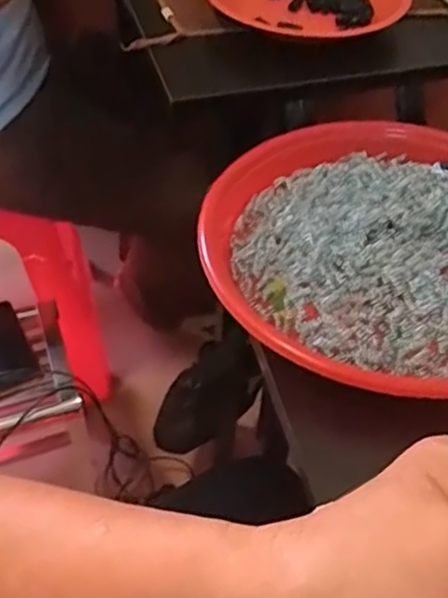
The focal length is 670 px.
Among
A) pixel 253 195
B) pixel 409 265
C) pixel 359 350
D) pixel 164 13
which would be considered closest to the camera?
pixel 359 350

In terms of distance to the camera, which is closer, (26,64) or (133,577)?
(133,577)

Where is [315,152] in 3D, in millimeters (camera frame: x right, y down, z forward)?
(66, -106, 488)

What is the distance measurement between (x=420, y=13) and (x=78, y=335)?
724 millimetres

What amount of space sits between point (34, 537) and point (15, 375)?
2.181ft

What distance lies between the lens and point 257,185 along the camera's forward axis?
1.547 feet

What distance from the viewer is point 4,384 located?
0.891 metres

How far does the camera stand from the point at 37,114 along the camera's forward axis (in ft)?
2.903

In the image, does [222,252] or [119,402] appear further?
[119,402]

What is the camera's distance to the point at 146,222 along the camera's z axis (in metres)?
1.011

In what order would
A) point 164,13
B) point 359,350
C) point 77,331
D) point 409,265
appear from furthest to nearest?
point 77,331 → point 164,13 → point 409,265 → point 359,350

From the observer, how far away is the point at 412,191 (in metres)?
0.451

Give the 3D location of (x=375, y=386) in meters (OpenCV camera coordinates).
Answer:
(0.077, 0.045, 0.337)

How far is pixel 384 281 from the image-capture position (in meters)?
0.405

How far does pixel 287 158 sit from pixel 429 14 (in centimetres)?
32.1

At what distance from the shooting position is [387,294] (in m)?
0.401

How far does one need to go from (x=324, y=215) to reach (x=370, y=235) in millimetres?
34

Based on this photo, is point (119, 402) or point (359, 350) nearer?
point (359, 350)

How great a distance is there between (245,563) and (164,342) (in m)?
1.131

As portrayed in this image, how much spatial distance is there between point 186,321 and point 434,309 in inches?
38.20

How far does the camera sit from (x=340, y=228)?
431 millimetres

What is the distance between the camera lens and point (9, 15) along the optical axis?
2.840 feet

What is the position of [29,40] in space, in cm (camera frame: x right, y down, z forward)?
(-26.0, -34.5, 90.8)
